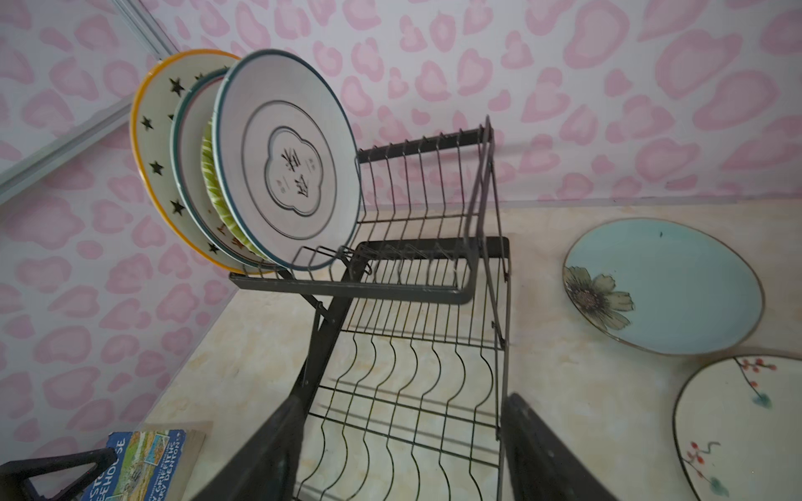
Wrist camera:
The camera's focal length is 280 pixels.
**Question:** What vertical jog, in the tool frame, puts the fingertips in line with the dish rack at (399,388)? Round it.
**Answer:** down: 0.27 meters

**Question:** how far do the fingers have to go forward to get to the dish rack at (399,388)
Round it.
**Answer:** 0.23 meters

